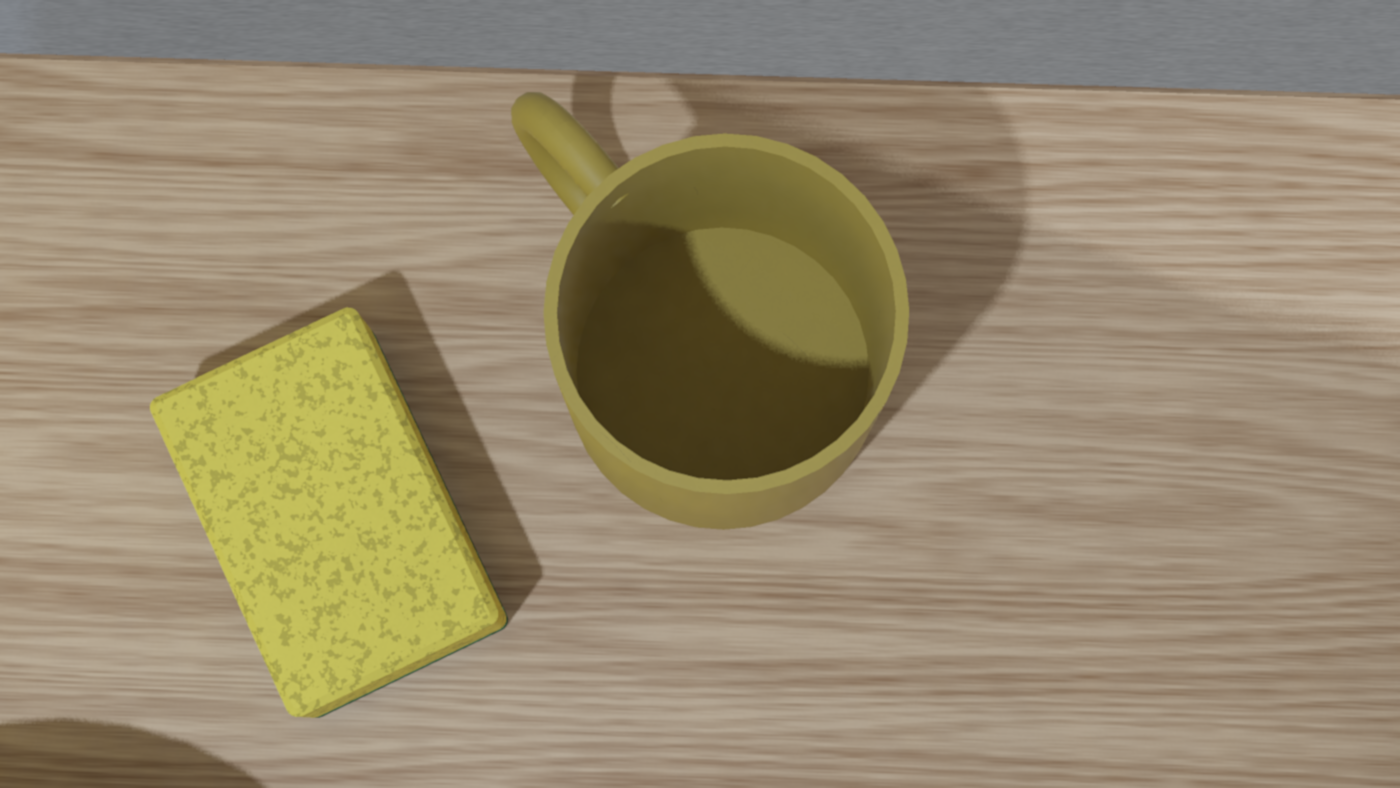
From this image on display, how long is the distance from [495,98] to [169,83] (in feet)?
0.28

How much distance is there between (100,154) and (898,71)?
69.9 cm

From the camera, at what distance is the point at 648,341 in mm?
638

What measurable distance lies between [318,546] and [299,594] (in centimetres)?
1.3

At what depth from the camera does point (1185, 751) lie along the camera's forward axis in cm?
62.7

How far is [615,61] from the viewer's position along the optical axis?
1288 mm

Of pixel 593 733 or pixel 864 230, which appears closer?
pixel 864 230

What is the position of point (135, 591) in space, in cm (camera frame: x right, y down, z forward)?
(-14.6, 5.1, 63.3)

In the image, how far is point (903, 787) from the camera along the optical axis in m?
0.63

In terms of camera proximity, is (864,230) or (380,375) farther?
(380,375)

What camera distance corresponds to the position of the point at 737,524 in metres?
0.62

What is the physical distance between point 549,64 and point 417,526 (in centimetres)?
71.8

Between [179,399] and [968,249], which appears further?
[968,249]

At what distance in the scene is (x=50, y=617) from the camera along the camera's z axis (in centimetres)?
63.2

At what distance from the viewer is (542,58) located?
1288 millimetres

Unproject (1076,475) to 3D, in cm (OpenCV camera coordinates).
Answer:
(9.8, 2.1, 63.7)

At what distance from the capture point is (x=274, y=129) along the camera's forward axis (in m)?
0.65

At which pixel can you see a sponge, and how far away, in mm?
[328,515], 601 mm
